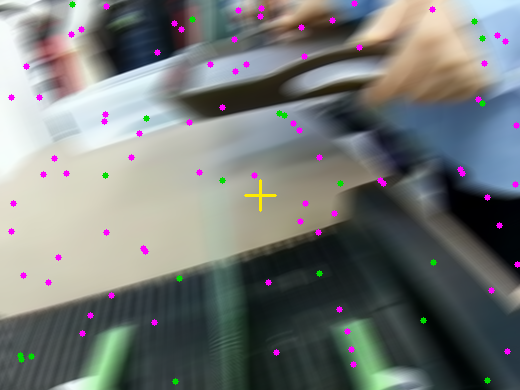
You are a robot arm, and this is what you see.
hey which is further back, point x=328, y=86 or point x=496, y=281 point x=328, y=86
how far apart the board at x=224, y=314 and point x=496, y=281 16.6 cm
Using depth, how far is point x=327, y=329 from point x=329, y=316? 0.7 cm
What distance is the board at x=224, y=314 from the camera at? 22.4 cm
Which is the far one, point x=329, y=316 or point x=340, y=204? point x=340, y=204
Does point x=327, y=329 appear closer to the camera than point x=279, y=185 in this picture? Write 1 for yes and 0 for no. 1
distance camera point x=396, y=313 19.8 cm
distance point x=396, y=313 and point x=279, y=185 22.5 cm
